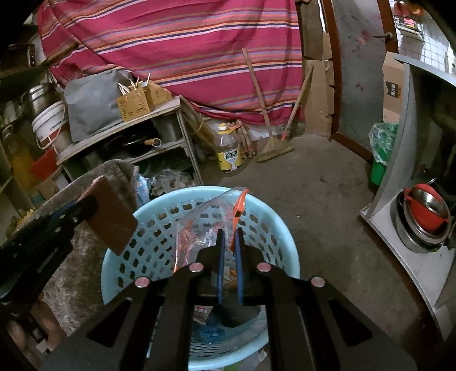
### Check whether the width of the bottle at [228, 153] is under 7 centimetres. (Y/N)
N

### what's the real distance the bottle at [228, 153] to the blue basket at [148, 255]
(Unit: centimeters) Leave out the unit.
87.8

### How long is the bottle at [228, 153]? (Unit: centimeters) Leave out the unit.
33.2

